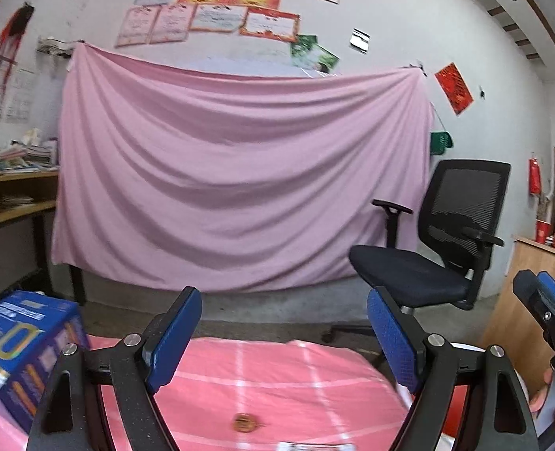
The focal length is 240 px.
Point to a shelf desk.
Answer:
(4, 204)

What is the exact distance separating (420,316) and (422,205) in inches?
31.04

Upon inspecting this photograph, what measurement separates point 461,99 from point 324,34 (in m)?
1.035

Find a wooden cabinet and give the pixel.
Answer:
(513, 314)

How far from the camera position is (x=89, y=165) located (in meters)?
0.769

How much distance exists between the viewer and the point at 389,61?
0.999 metres

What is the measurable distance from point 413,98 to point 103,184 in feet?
5.080

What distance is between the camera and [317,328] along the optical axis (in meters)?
1.165

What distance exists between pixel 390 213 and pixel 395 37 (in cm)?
106.8

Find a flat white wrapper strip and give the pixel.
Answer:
[315, 449]

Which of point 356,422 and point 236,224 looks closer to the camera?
point 356,422

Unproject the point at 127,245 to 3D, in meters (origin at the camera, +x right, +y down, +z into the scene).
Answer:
(-0.628, 0.085, 0.875)

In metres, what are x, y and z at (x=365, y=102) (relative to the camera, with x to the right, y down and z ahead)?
(0.420, -0.588, 0.995)

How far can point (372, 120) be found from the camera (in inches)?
39.75

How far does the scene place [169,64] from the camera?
83.6cm

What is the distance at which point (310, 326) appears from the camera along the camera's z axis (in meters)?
1.182

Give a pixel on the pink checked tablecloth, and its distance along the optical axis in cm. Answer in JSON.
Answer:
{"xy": [281, 386], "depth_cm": 26.0}

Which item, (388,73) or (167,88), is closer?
(167,88)

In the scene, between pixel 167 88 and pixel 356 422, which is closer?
pixel 356 422

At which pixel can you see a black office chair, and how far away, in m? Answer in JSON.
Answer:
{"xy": [443, 243], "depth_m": 0.899}

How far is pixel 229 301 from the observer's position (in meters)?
1.120

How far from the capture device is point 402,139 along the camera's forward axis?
3.408 ft

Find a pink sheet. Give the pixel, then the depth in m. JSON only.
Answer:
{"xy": [241, 172], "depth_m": 0.941}
